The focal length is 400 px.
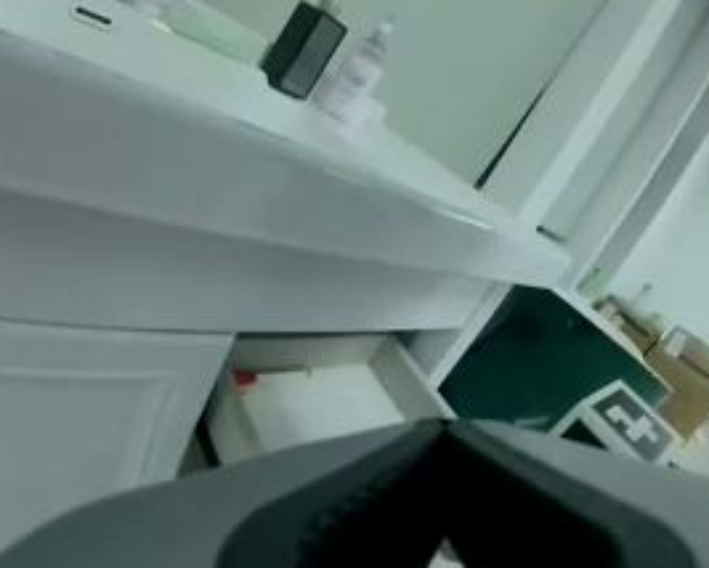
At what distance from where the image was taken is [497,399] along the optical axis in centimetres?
105.9

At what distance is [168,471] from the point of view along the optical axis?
341 mm

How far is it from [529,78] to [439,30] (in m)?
0.470

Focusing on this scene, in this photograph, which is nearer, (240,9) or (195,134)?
(195,134)

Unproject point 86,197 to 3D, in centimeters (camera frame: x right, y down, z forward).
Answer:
(-10.1, -2.9, 14.1)

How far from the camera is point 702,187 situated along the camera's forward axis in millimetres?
2849

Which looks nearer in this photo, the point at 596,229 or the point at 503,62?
the point at 503,62

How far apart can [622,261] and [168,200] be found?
306.0cm

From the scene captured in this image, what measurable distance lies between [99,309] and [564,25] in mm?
1494

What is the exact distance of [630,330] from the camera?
2.378m

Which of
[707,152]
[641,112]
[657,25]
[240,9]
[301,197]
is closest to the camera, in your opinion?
[301,197]

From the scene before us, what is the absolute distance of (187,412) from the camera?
30.7 cm

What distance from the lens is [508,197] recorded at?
4.448 ft

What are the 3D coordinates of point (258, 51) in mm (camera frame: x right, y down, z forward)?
(-156, -340, 547)

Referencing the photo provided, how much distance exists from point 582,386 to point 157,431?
2.908 ft

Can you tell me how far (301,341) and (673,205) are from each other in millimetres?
3234

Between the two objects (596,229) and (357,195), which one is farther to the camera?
(596,229)

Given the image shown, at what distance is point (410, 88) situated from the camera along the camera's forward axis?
993 mm

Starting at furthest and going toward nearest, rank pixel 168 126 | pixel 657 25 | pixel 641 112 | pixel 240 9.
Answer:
pixel 641 112
pixel 657 25
pixel 240 9
pixel 168 126

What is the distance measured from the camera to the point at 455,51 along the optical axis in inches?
38.22

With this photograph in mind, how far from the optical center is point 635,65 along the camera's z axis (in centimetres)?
110.2

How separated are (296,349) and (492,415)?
827 millimetres

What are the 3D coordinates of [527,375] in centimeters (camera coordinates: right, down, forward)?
(43.9, 25.1, 97.7)
